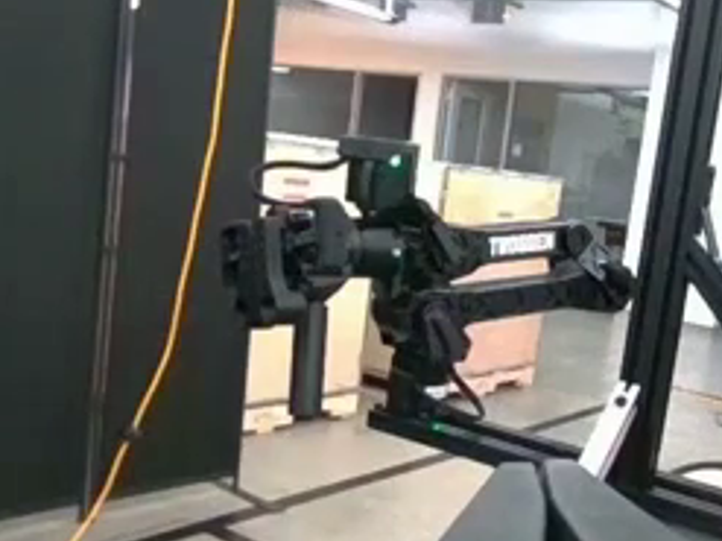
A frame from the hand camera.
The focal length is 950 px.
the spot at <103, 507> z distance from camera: 252cm.
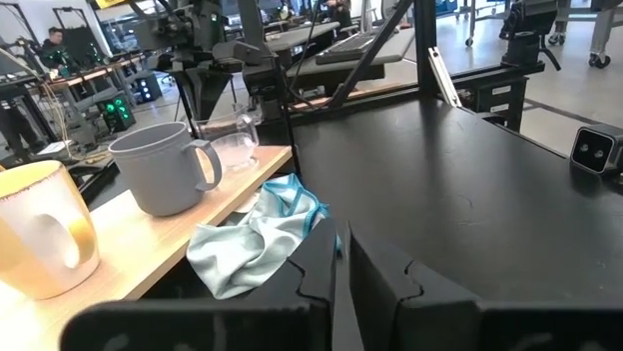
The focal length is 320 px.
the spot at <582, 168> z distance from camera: 38cm.
